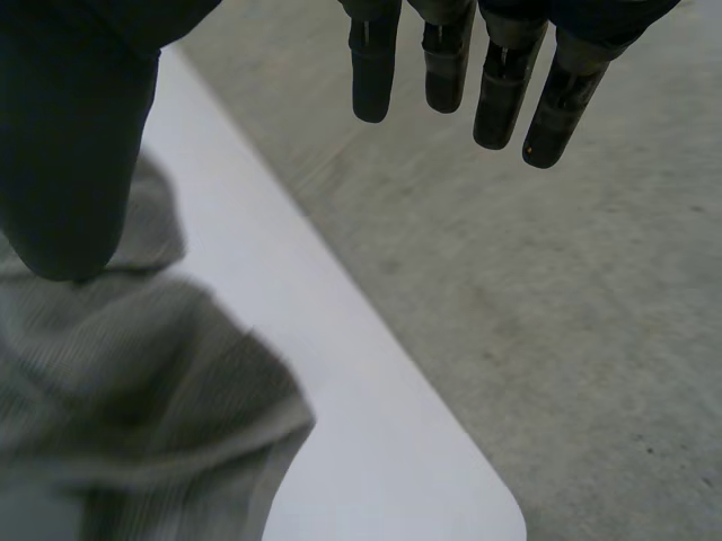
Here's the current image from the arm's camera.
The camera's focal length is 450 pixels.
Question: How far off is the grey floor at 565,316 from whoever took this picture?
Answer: 63.7 cm

